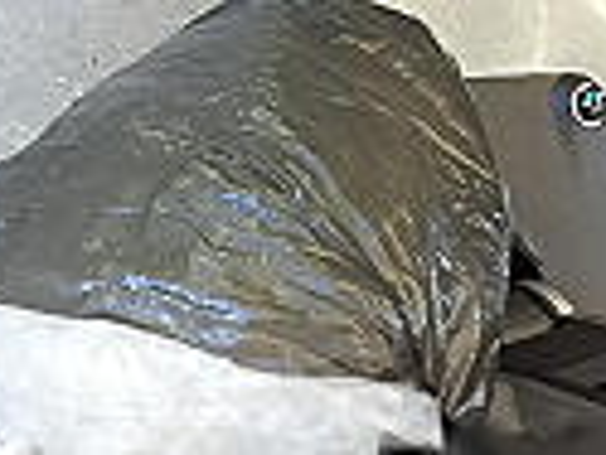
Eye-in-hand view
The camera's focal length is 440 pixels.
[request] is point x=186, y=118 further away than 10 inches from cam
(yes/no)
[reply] no
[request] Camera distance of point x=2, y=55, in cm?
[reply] Roughly 63.6 centimeters from the viewpoint.
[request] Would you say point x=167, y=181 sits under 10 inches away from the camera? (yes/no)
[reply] yes
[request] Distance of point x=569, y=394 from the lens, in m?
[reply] Roughly 0.224 meters from the viewpoint.
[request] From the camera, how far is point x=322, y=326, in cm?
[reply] That's 11.7 centimeters.
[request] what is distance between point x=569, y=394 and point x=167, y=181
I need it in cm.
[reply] Straight line: 22.6 centimeters.
